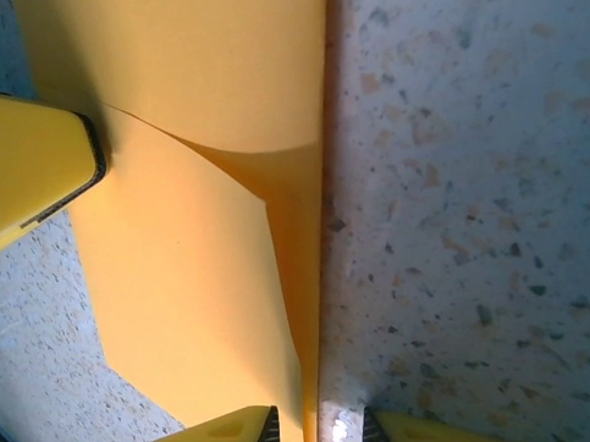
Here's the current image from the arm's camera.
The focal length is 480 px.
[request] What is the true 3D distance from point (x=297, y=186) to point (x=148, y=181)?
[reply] Close to 44 mm.
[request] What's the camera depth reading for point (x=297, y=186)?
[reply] Its depth is about 79 mm.
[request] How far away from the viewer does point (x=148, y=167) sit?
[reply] That's 106 mm.
